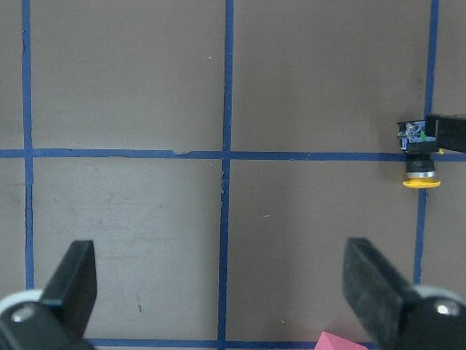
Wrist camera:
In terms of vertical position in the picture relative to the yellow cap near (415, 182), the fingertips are further down.
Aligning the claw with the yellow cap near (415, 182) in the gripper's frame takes 24 centimeters right and 7 centimeters down.
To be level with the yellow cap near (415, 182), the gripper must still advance 32 centimeters.
